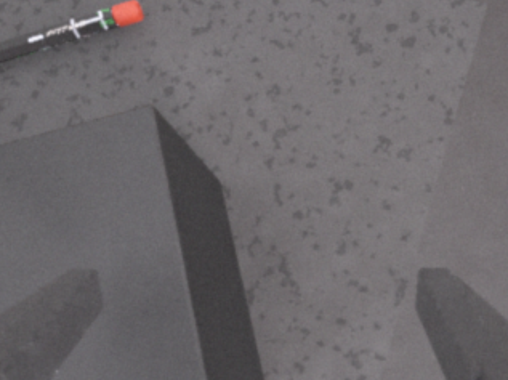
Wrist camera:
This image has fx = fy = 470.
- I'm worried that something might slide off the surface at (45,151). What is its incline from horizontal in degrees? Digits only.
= 0
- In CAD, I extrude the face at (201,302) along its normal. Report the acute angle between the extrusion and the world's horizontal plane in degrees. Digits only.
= 0
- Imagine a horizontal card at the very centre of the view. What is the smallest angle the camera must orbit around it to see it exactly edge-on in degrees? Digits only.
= 73
